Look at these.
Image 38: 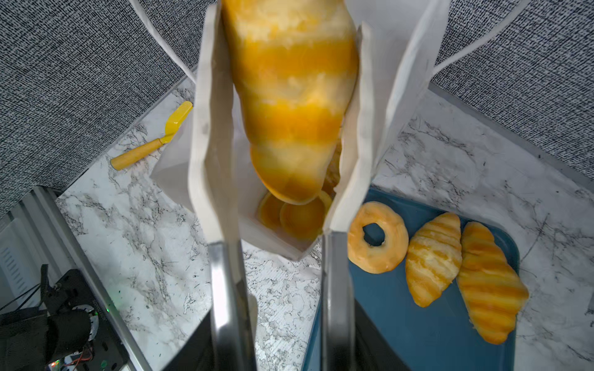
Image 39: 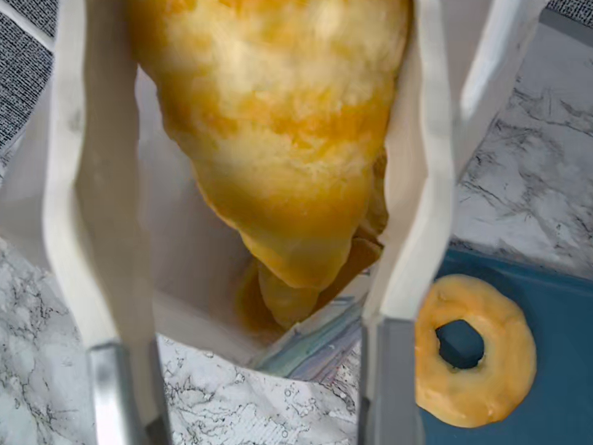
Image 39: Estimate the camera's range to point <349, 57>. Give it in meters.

0.085 metres

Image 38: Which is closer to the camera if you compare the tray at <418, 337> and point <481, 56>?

The tray at <418, 337>

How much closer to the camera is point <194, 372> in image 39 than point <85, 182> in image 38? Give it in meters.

0.075 metres

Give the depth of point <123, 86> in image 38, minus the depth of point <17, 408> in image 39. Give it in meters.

0.081 metres

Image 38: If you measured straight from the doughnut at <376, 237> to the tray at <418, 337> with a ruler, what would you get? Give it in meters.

0.143 metres

